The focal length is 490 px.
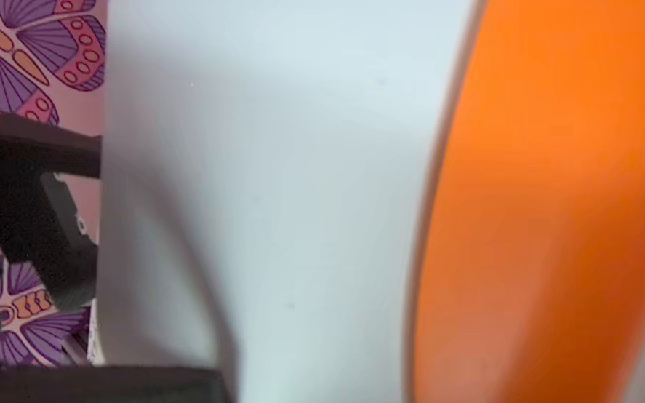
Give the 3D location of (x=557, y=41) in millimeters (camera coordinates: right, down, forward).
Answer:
(24, -15, 47)

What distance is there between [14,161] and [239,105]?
13.2 centimetres

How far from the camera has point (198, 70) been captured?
99mm

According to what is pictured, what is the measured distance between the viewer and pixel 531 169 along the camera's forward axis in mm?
51

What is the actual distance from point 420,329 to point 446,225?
1.6cm

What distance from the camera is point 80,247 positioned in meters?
0.207

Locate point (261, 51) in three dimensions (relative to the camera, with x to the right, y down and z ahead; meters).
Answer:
(-0.008, -0.021, 0.081)

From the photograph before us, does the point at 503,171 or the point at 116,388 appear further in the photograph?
the point at 116,388

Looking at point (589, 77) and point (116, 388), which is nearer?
point (589, 77)

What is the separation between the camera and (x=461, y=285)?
60mm

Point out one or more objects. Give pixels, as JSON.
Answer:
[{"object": "orange band", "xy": [590, 177]}]

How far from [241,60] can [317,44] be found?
0.020 m

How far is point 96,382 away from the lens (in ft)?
0.336

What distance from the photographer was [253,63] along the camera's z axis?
8.3 cm

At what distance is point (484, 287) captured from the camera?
0.058 meters

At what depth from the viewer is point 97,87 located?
26.67 inches
